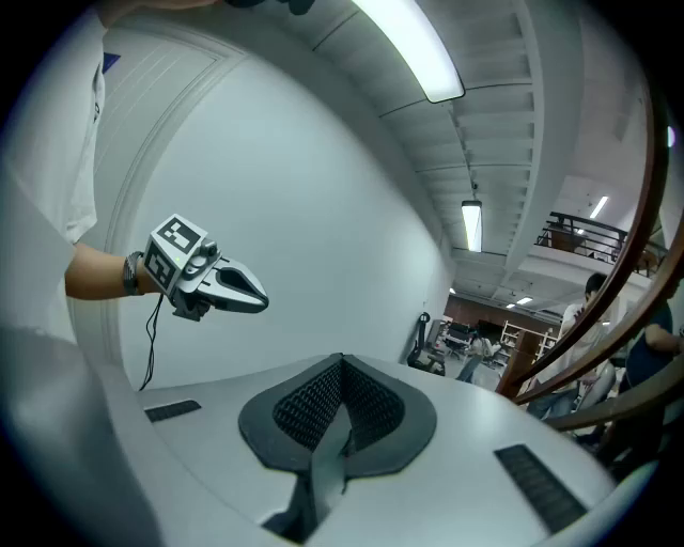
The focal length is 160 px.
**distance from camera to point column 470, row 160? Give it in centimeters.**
104.2

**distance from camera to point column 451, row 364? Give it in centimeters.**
387.0

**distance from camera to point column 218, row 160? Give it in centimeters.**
47.8

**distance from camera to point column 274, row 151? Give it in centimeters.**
61.3

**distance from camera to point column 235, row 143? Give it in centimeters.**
49.6

